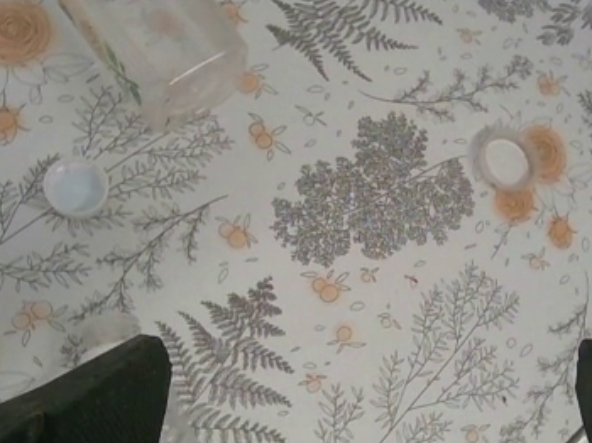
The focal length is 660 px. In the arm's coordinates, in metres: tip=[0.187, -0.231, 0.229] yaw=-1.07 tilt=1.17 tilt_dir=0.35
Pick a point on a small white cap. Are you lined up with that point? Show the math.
Small white cap: at (75, 181)
Going straight down, the gripper lands at: (241, 410)
Offset right in the image ≈ -0.093 m
Offset up in the image ≈ 0.111 m
Image right, in the arm's axes = (cos(yaw), sin(yaw)) = (cos(-1.07), sin(-1.07)) = (0.480, -0.877)
Image up, in the arm's axes = (-sin(yaw), cos(yaw)) = (0.877, 0.480)
Move = offset right * image right + offset up * image up = -0.093 * (0.480, -0.877) + 0.111 * (0.877, 0.480) = (0.053, 0.135) m
Target = tip + move = (0.187, -0.231) + (0.053, 0.135) = (0.240, -0.096) m
Distance to move = sqrt(0.053^2 + 0.135^2) = 0.145 m
Lined up (within 0.02 m)? 0.145 >= 0.02, so no
